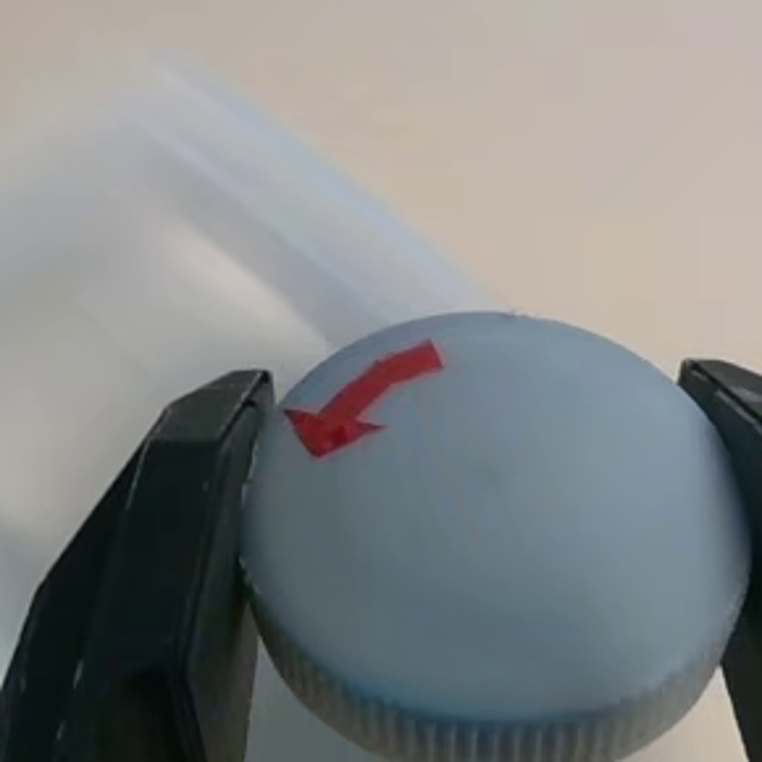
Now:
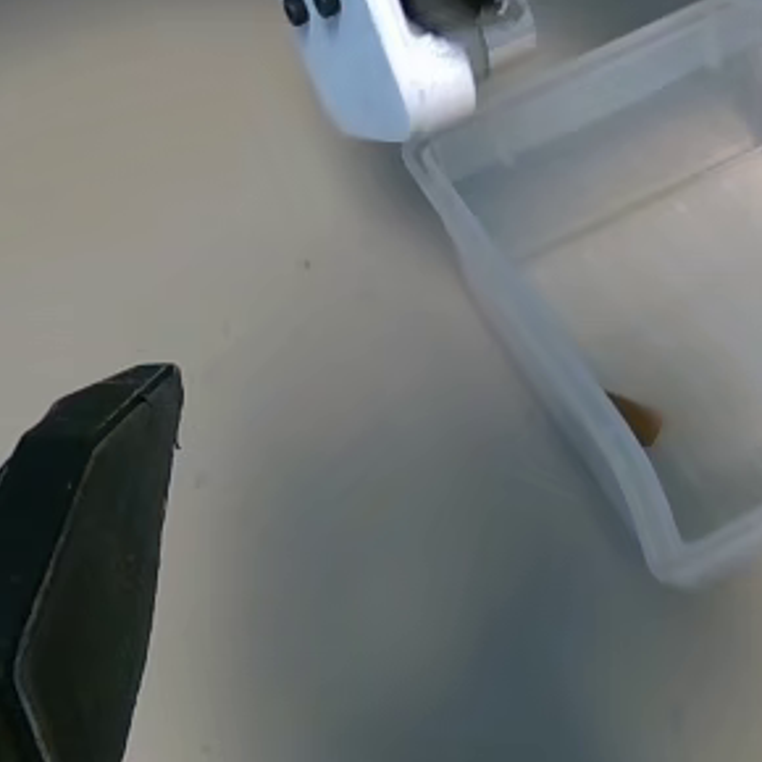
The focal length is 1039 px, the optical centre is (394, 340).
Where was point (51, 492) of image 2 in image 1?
on the gripper
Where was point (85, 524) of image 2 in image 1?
on the gripper
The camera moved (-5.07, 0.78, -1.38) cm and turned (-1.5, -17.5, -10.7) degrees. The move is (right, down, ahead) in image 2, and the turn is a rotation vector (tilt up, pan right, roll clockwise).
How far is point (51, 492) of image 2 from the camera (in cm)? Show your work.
In image 1: it moves with the camera, so can't triangulate
Depth by eye ~ 9.2 cm
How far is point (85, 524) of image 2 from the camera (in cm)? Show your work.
In image 1: it moves with the camera, so can't triangulate
Depth by eye ~ 9.3 cm
